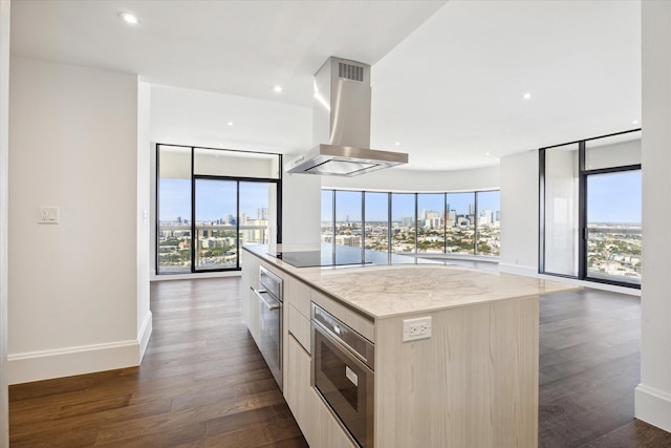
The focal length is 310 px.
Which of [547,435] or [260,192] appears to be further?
[260,192]

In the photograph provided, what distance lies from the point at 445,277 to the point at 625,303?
4.75 metres

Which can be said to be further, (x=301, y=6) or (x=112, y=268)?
(x=112, y=268)

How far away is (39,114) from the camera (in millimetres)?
2426

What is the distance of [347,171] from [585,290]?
5.11 metres

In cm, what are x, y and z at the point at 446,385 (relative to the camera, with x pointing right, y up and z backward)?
(42, -62, -120)

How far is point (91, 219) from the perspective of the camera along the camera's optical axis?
2.58 metres

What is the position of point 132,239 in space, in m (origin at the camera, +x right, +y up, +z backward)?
(-1.76, -0.14, -2.71)

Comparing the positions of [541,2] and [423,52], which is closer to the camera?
[541,2]

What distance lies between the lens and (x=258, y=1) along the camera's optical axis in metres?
1.83

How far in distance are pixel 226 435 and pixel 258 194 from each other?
5.79 meters

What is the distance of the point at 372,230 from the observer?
30.7 ft

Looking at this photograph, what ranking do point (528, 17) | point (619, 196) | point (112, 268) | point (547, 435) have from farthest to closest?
point (619, 196), point (112, 268), point (528, 17), point (547, 435)

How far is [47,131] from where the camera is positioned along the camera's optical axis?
2.45m

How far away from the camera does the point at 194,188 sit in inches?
256

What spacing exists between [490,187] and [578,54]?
647 cm

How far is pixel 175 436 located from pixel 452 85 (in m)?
3.81

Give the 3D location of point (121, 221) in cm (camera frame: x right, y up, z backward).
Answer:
(-183, 2, -267)

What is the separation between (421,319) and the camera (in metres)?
1.14

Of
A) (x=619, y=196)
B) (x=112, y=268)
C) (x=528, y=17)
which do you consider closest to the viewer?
(x=528, y=17)

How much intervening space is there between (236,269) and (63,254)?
4.48 meters

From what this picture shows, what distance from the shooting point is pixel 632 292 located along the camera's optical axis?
5.11m

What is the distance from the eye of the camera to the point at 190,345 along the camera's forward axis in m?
3.05
